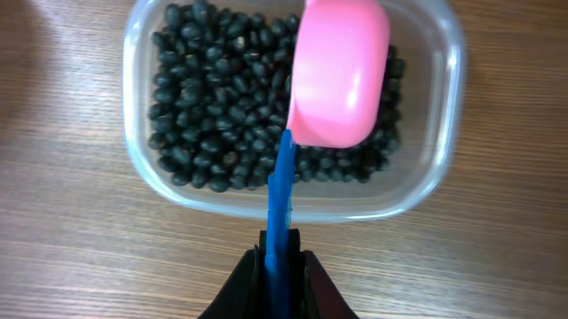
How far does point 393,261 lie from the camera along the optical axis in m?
0.225

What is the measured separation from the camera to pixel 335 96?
122mm

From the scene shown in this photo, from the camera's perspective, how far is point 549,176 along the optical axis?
21.4cm

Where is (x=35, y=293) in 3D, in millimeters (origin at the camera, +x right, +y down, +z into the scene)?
(-199, 109, 231)

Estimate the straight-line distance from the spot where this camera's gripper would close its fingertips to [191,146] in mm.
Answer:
84

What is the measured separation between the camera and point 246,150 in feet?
0.536

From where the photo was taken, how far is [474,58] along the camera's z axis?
0.202 meters

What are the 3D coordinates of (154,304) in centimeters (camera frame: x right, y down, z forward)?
(-10.2, 11.8, 23.1)

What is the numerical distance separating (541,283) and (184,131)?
0.956 feet

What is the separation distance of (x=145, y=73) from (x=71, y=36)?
115mm

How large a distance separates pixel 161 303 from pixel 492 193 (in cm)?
27.3

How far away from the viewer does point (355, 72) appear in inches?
4.68

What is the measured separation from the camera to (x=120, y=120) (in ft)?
0.689

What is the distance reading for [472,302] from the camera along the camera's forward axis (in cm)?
22.9

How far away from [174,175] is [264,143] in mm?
51

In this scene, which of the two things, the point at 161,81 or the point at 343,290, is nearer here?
the point at 161,81

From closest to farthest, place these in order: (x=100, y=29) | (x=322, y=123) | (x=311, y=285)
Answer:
1. (x=311, y=285)
2. (x=322, y=123)
3. (x=100, y=29)

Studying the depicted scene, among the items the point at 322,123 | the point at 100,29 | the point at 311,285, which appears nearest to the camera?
the point at 311,285

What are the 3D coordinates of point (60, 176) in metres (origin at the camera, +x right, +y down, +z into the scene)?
(-0.167, 0.013, 0.217)

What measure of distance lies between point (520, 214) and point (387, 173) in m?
0.123

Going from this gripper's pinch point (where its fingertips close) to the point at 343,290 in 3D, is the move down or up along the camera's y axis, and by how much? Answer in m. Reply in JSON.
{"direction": "down", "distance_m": 0.070}

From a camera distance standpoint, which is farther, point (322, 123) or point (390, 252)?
point (390, 252)

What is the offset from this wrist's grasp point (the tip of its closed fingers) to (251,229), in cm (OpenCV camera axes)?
(-2.2, 2.0, 12.7)

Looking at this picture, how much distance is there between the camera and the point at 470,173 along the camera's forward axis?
8.43 inches

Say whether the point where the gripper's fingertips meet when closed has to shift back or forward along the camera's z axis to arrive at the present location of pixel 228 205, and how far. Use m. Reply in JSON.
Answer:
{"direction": "forward", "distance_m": 0.050}

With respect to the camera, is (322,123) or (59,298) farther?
(59,298)

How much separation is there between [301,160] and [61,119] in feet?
0.593
